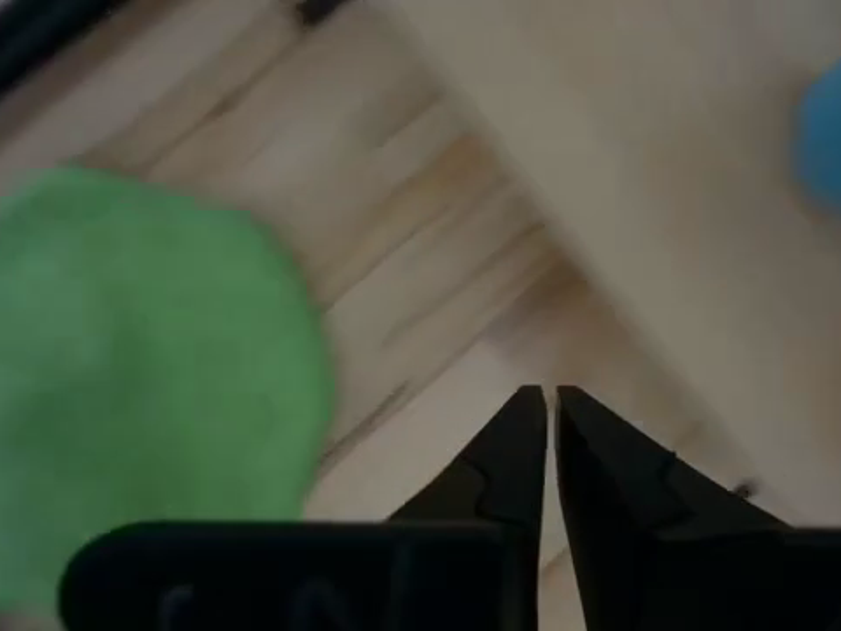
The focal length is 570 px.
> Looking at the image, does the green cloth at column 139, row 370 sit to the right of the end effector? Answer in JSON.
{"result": false}
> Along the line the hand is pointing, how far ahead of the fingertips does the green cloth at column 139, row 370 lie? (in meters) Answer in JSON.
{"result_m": 0.164}
